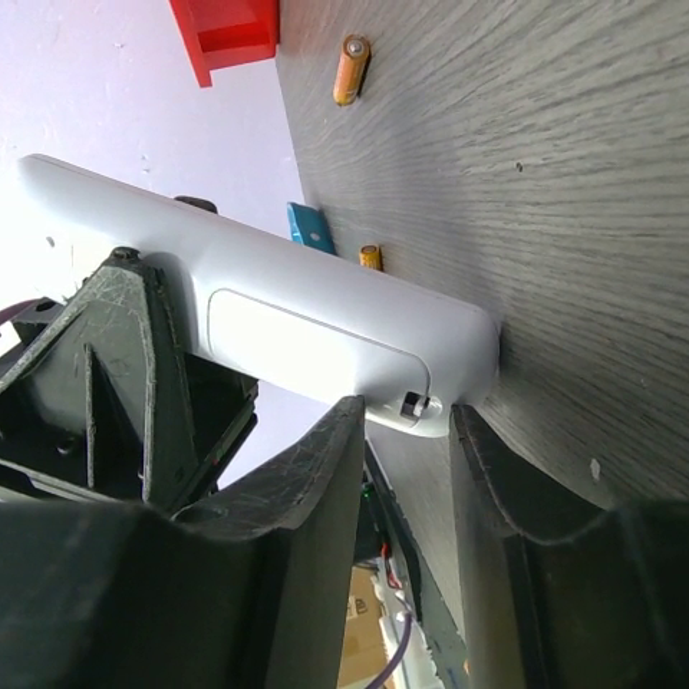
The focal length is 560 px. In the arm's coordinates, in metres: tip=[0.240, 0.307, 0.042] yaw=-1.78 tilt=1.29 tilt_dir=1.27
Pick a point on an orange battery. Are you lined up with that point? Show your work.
Orange battery: pixel (358, 50)
Where the gripper would land if lowered vertically: (405, 411)
Offset right in the picture ≈ -0.128 m
Offset up in the picture ≈ 0.050 m
Picture right, in the arm's axes = (cos(yaw), sin(yaw)) = (cos(-1.78), sin(-1.78)) = (-0.208, -0.978)
Picture up, in the arm's axes = (-sin(yaw), cos(yaw)) = (0.978, -0.208)
Move = offset right × picture right + offset up × picture up = -0.128 × (-0.208, -0.978) + 0.050 × (0.978, -0.208) = (0.076, 0.115) m
Goal = tip + move = (0.240, 0.307) + (0.076, 0.115) = (0.316, 0.422) m
Length of the move = √(0.076² + 0.115²) = 0.138 m
Lined up (within 0.02 m)? 0.138 ≥ 0.02, so no
